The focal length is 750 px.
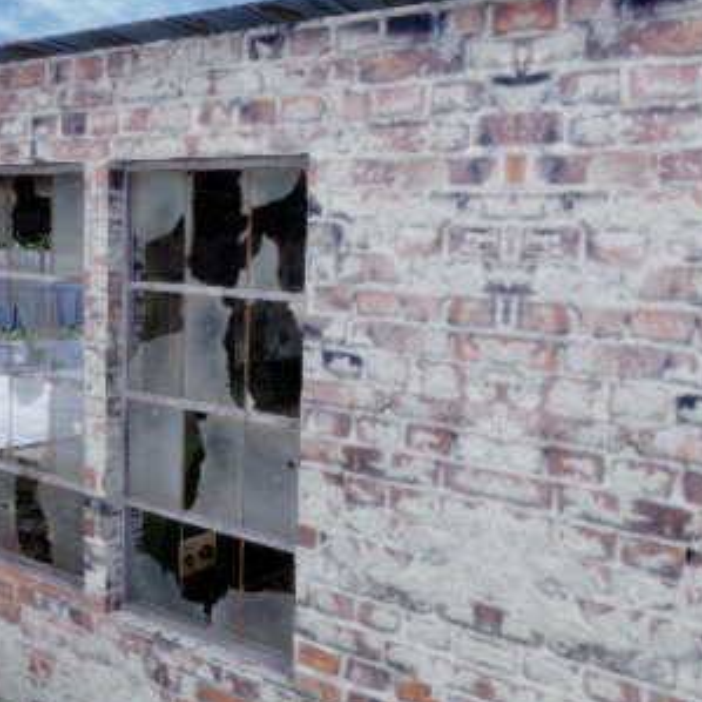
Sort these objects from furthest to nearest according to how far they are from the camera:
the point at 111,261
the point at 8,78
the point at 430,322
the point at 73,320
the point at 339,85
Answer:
the point at 73,320 → the point at 8,78 → the point at 111,261 → the point at 339,85 → the point at 430,322

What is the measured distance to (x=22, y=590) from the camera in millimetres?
6295

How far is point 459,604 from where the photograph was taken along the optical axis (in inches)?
153

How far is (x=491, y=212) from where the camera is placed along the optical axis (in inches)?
143

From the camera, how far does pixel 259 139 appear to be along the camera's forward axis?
4.53 meters

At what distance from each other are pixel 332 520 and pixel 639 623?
181 cm

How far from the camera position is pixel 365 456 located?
4.20 m

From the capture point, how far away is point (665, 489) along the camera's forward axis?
10.5 ft

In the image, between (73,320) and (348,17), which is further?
(73,320)

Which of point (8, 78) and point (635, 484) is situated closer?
point (635, 484)

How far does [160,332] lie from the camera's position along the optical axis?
1721cm

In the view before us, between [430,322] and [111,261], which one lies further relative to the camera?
[111,261]

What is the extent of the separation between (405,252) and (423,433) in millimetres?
958

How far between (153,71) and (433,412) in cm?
288

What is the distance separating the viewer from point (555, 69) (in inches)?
134

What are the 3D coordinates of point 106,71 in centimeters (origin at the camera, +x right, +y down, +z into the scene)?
(-155, -184, 530)

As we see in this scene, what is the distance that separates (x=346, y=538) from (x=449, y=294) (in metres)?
1.54

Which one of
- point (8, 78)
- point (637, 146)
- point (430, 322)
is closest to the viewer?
point (637, 146)

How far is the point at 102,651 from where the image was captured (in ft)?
18.8

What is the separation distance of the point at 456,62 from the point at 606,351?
1619mm

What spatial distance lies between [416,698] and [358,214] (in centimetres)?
266

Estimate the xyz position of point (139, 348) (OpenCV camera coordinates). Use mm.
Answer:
(-1456, -16, 5696)

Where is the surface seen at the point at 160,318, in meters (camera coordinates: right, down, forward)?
(-3.96, -0.71, 17.18)
